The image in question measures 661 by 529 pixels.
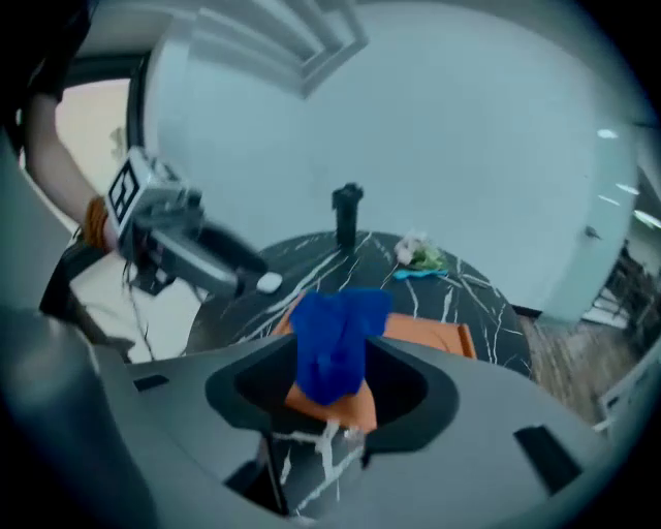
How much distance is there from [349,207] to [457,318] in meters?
0.419

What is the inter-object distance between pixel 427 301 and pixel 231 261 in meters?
0.377

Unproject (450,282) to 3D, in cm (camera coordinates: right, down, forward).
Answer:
(32.9, 5.5, 36.3)

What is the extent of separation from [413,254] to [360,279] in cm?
18.4

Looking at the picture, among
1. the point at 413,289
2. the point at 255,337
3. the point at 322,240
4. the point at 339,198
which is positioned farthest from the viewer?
the point at 322,240

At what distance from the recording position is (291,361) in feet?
0.277

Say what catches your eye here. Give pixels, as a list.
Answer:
- box [428, 336]
- cloth [336, 341]

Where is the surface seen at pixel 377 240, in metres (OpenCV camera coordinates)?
(0.186, -0.088, 0.600)

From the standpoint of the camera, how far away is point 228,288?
0.113 m

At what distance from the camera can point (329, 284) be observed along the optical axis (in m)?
0.371

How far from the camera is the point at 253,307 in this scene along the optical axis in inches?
12.07

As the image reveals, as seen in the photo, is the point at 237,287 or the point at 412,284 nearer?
the point at 237,287

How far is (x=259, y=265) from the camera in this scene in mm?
177

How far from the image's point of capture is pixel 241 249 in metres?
0.175

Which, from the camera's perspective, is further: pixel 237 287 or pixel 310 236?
pixel 310 236

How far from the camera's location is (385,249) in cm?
53.1

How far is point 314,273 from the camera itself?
41.4 centimetres

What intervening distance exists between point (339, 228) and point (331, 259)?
13.0cm
